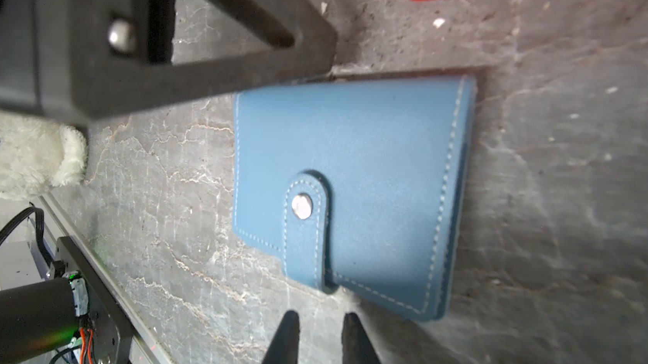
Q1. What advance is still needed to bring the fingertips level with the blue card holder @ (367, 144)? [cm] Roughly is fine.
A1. 2 centimetres

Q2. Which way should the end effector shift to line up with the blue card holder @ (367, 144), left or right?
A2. right

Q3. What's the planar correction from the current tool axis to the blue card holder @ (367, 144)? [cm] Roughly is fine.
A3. right: 2 centimetres / up: 6 centimetres

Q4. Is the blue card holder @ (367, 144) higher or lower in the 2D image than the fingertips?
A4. higher

